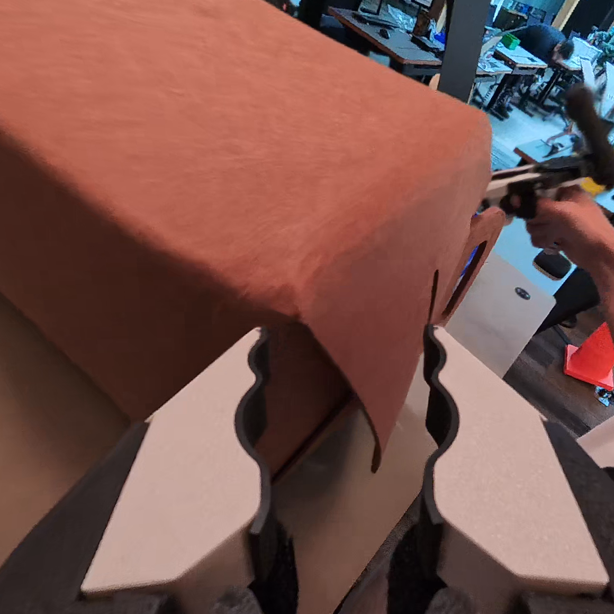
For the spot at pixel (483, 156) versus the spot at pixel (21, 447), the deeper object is the spot at pixel (21, 447).
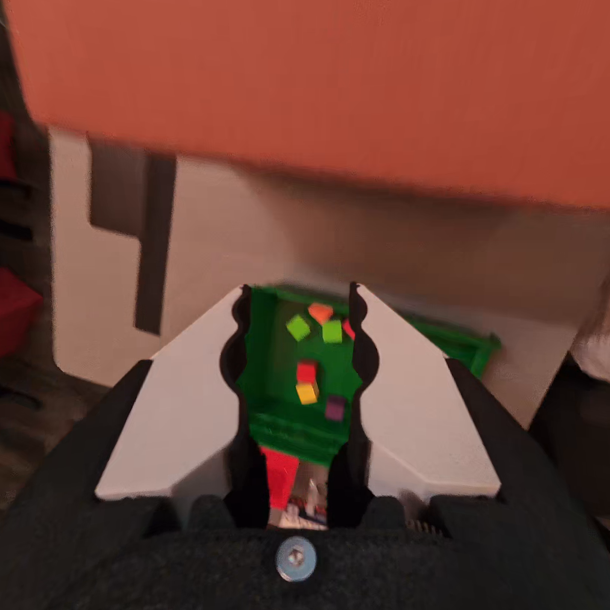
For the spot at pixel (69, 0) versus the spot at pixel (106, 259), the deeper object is the spot at pixel (106, 259).
